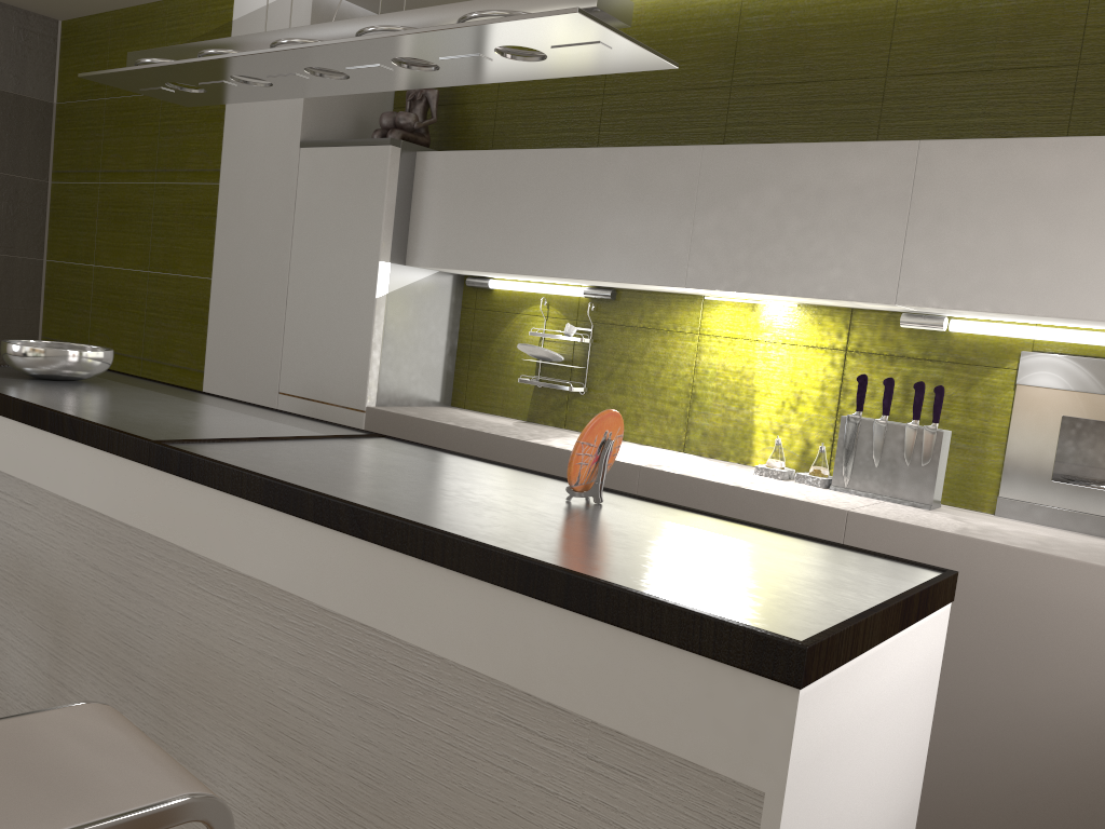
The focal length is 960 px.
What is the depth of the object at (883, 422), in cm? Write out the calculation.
Edge pixels: (890, 377), (874, 465)
Actual size ≈ 25.7 cm
Apparent size = √((890 − 874)² + (465 − 377)²) = 89 px
Depth = focal length × actual size / apparent size = 960 × 25.7 / 89 = 277.2 cm
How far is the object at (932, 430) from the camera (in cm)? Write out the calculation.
Edge pixels: (939, 385), (923, 465)
Actual size ≈ 22.8 cm
Apparent size = √((939 − 923)² + (465 − 385)²) = 82 px
Depth = focal length × actual size / apparent size = 960 × 22.8 / 82 = 266.9 cm
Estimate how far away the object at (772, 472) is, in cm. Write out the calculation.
Edge pixels: (754, 470), (795, 475)
Actual size ≈ 13.0 cm
Apparent size = √((795 − 754)² + (475 − 470)²) = 41 px
Depth = focal length × actual size / apparent size = 960 × 13.0 / 41 = 304.4 cm
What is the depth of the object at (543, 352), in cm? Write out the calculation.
Edge pixels: (516, 347), (564, 359)
Actual size ≈ 18.2 cm
Apparent size = √((564 − 516)² + (359 − 347)²) = 49 px
Depth = focal length × actual size / apparent size = 960 × 18.2 / 49 = 356.6 cm
